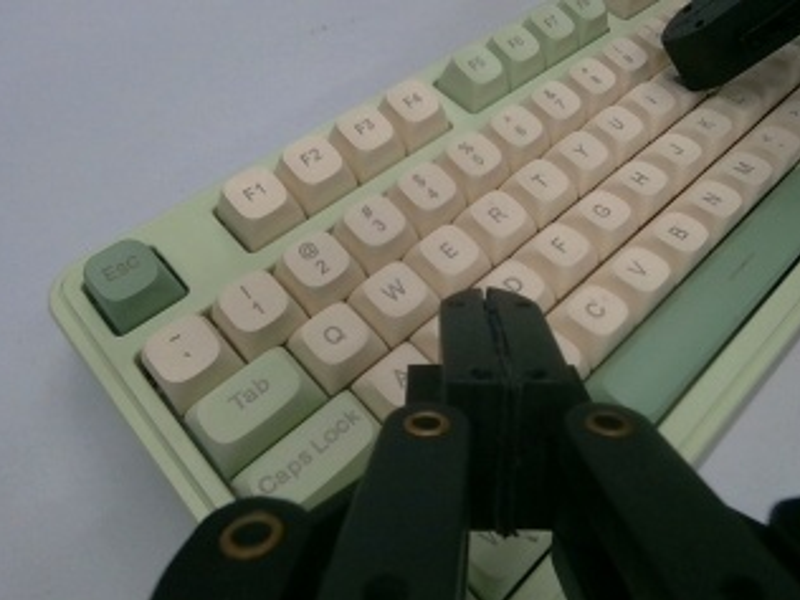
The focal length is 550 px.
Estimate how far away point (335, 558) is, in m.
0.050
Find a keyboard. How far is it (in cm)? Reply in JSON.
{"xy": [672, 208], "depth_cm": 16.1}
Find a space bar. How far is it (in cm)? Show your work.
Pixel: (646, 373)
Opposite edges: (700, 267), (749, 315)
Apparent span = √((749 − 700)² + (315 − 267)²) = 69 px
Physical span ≈ 1.7 cm
Distance from the camera = focal length × physical span ÷ apparent span = 550 × 1.7 ÷ 69 = 13.6 cm
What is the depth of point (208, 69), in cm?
23.9
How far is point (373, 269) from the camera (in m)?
0.145
